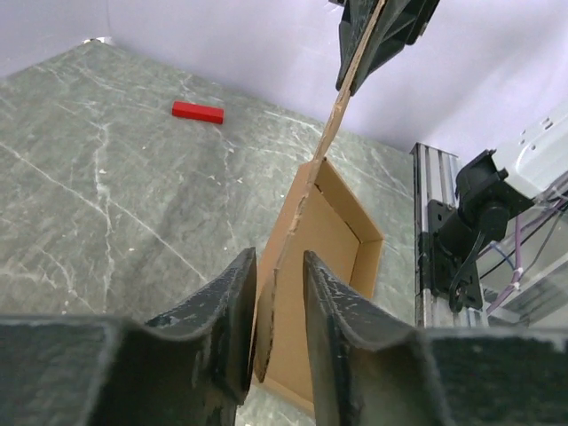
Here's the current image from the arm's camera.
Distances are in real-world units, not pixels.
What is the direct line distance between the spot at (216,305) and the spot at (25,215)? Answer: 41.7 cm.
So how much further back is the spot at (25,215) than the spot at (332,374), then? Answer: 33.3 cm.
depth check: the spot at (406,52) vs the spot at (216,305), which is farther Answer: The spot at (406,52).
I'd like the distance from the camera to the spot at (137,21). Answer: 72.9 cm.
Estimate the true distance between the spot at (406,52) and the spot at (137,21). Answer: 55.6 cm.
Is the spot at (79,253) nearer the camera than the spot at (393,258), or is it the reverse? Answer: The spot at (79,253).
